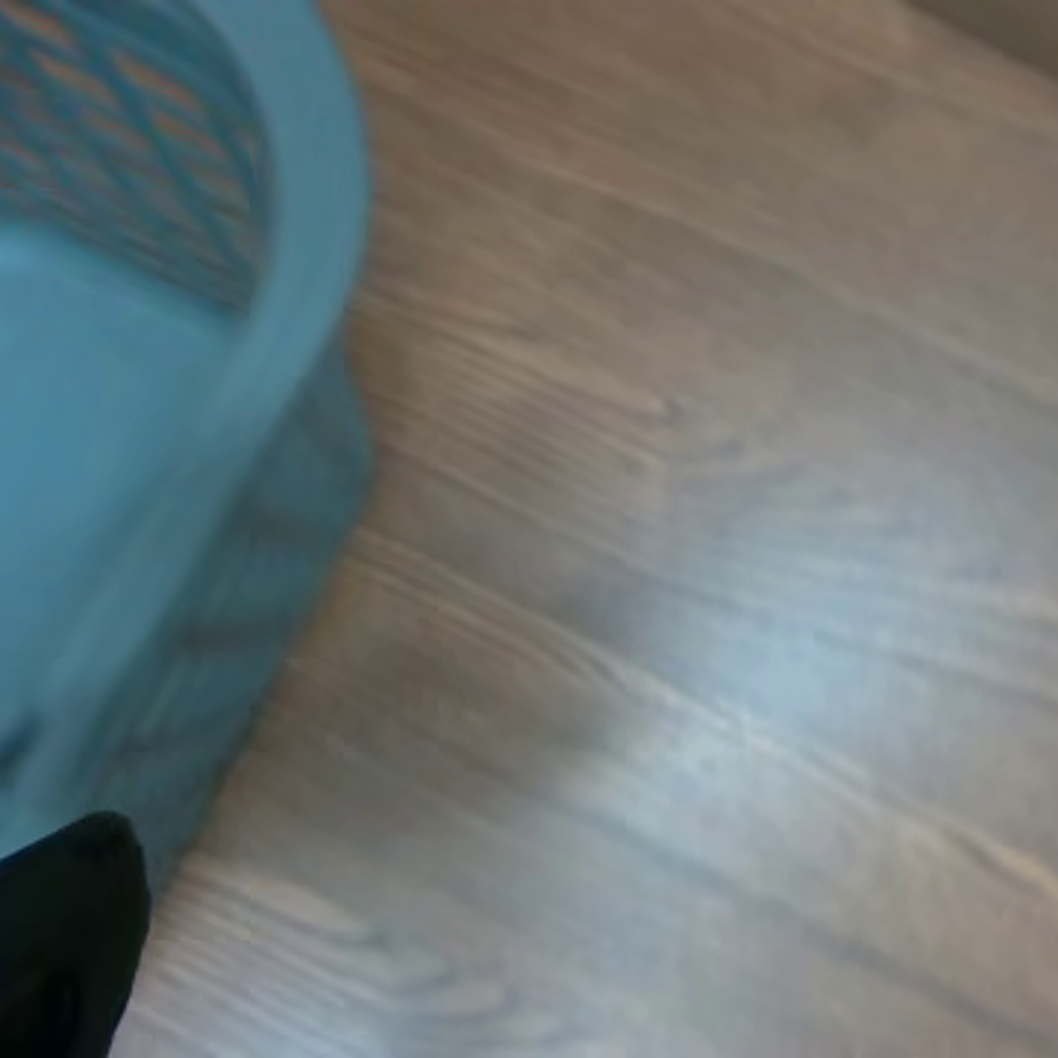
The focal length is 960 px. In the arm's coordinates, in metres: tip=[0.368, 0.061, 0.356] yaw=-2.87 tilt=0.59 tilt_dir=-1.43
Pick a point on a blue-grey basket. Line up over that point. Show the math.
Blue-grey basket: at (27, 451)
Where the gripper would land: (559, 701)
Offset right in the picture ≈ -0.246 m
Offset up in the picture ≈ 0.112 m
Picture right, in the arm's axes = (cos(yaw), sin(yaw)) = (cos(-2.87), sin(-2.87)) = (-0.963, -0.268)
Picture up, in the arm's axes = (-sin(yaw), cos(yaw)) = (0.268, -0.963)
Move = offset right · picture right + offset up · picture up = -0.246 · (-0.963, -0.268) + 0.112 · (0.268, -0.963) = (0.267, -0.042) m
Goal = tip + move = (0.368, 0.061) + (0.267, -0.042) = (0.635, 0.019) m
Length of the move = √(0.267² + (-0.042)²) = 0.270 m
Lined up to begin with (within 0.02 m)? 0.270 ≥ 0.02, so no
